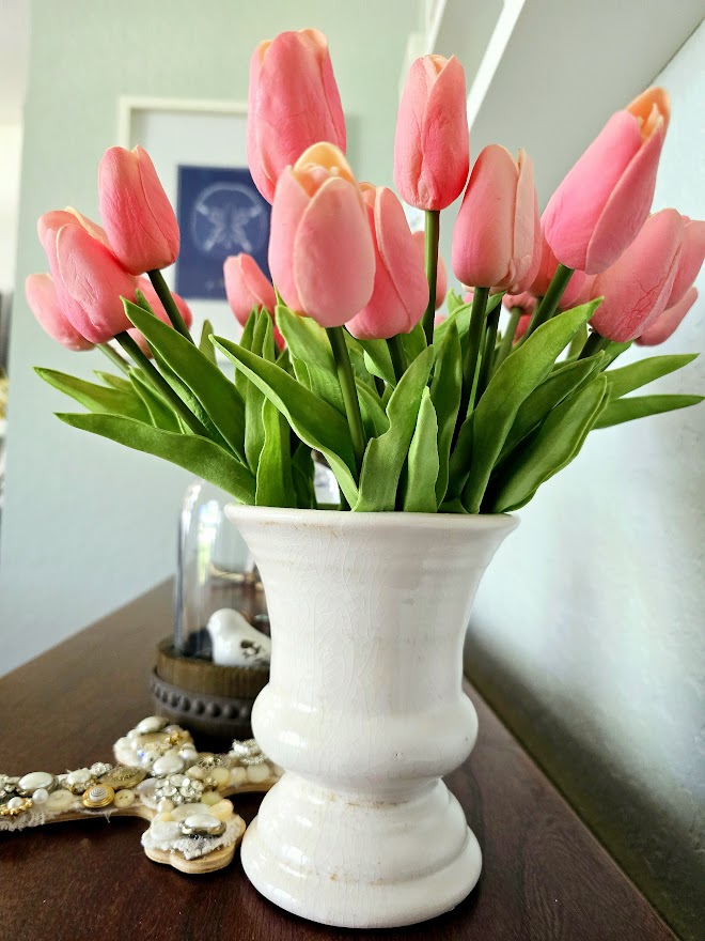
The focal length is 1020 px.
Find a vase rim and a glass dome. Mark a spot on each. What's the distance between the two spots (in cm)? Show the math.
Vase rim: at (375, 518), depth: about 43.5 cm
Glass dome: at (212, 572), depth: about 79.1 cm
Gap in the image plane: about 13.2 cm
Depth gap = 79.1 - 43.5 = 35.6 cm
Distance = sqrt(gap in the image plane^2 + depth gap^2) = sqrt(13.2^2 + 35.6^2) = 38.0 cm
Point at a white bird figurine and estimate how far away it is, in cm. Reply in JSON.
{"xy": [237, 641], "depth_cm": 69.0}
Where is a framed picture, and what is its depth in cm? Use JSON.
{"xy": [202, 194], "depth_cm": 182.2}
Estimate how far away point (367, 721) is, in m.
0.462
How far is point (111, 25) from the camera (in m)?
1.813
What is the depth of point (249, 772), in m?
0.585
